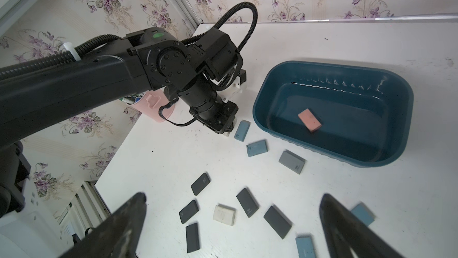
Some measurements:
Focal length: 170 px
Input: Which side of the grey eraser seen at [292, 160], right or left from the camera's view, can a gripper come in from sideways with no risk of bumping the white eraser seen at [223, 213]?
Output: Right
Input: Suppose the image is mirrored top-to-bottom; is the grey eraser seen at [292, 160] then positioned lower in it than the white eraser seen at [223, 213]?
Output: Yes
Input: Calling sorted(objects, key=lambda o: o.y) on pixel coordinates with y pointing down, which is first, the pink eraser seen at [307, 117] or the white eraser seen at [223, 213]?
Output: The pink eraser
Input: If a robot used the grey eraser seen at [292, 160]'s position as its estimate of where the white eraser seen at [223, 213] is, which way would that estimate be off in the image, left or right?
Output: Right
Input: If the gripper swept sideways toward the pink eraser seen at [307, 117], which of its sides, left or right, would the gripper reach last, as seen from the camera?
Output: Right
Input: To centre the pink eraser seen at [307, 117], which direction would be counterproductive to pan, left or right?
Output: Left
